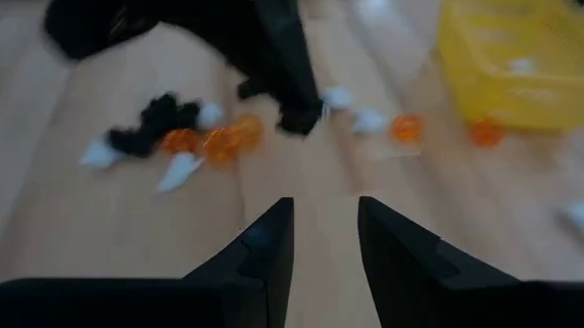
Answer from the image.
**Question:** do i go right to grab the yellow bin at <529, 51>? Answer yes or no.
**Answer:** Yes

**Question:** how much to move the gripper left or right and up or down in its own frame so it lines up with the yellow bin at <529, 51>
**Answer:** It's 0.23 m to the right and 0.04 m up in the gripper's frame.

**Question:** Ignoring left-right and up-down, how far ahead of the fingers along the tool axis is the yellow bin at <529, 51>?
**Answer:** 0.25 m along the approach axis.

